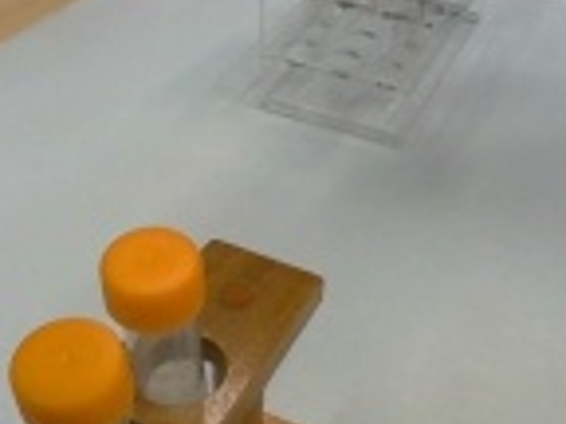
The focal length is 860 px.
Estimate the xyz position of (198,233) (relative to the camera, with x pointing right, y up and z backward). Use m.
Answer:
(-0.036, -0.010, -0.374)

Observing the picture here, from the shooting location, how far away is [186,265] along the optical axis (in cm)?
17.5

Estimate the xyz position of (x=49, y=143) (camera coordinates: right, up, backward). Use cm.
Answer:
(-11.3, 3.3, -42.4)

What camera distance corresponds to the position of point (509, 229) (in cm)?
38.2

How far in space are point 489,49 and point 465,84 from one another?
1.85 inches

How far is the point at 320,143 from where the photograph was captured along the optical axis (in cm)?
42.9

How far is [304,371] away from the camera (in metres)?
0.315

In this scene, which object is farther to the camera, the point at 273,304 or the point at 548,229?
the point at 548,229

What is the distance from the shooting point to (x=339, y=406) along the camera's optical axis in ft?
0.996

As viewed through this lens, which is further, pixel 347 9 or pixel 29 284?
pixel 347 9

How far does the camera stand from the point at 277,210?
15.27 inches

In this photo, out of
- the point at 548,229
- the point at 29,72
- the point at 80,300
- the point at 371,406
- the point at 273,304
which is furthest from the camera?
the point at 29,72

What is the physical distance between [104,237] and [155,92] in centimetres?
11.9

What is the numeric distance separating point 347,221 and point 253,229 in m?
0.042

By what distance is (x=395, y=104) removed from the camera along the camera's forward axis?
45.1cm

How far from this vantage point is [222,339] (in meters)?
0.213

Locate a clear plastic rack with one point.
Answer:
[375, 41]

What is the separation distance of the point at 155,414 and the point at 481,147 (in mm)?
281
